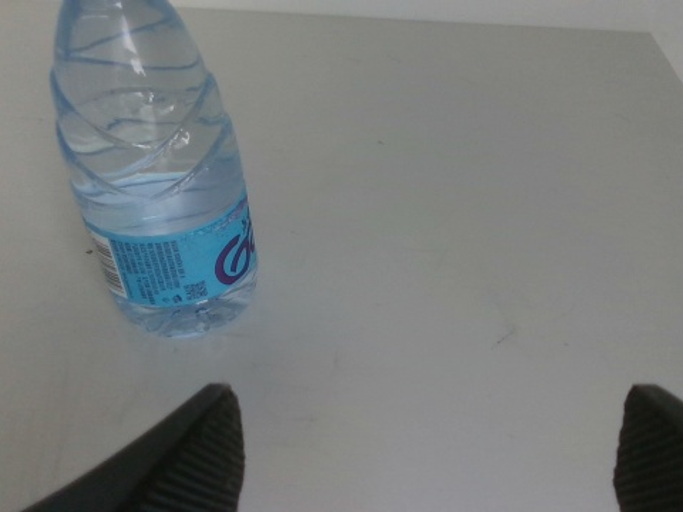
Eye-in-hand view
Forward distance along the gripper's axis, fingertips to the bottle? Still 12.3cm.
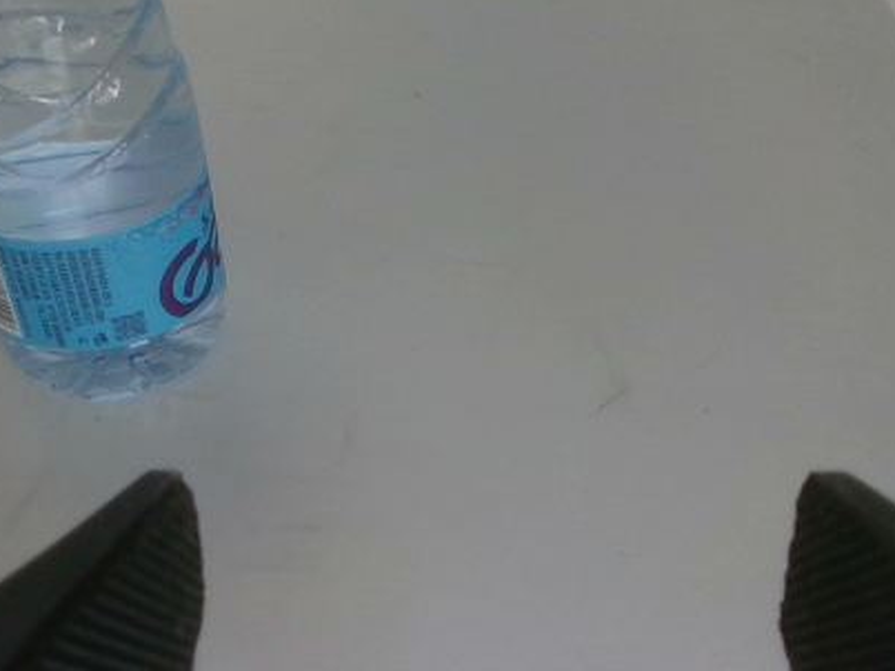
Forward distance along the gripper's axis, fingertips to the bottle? Still 12.3cm.
